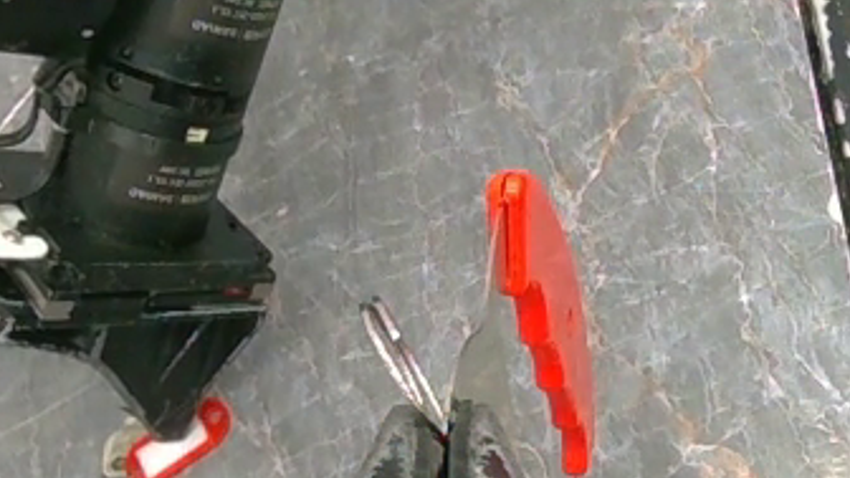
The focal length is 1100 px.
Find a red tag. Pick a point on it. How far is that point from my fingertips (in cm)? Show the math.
Where the fingertips would meet: at (443, 431), depth ~ 14.9 cm
Red tag: at (160, 456), depth ~ 43.0 cm
Forward = object depth - fingertip depth = 43.0 - 14.9 = 28.1 cm
Right of the fingertips ~ -11.5 cm
Down from the fingertips ~ 4.5 cm
Straight-line distance = sqrt(forward**2 + right**2 + down**2) = sqrt(28.1**2 + (-11.5)**2 + 4.5**2) = 30.7 cm
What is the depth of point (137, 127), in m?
0.33
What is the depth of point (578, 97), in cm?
44.6
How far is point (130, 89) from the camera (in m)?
0.32
